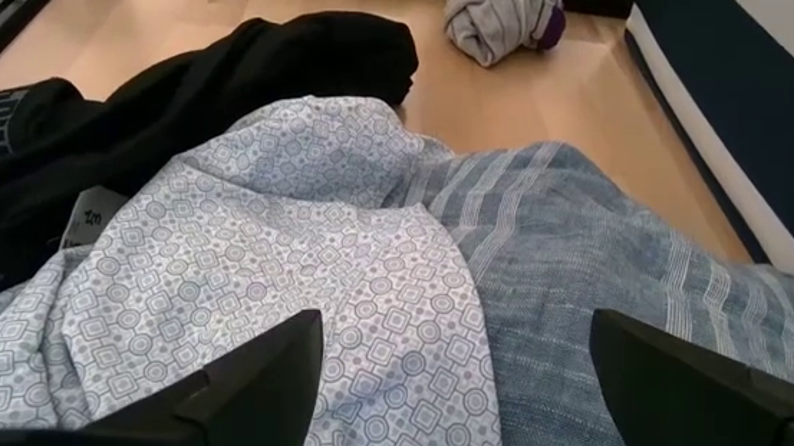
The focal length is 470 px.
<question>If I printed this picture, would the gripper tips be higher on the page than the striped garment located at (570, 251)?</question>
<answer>No.</answer>
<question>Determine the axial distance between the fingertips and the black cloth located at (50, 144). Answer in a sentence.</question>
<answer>To be level with the black cloth located at (50, 144), the gripper must still advance 111 mm.</answer>
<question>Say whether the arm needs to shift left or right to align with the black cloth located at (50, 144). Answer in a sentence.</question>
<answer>The lateral correction needed for the black cloth located at (50, 144) is to the left.</answer>
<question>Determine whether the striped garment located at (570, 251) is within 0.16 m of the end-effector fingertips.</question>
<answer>yes</answer>
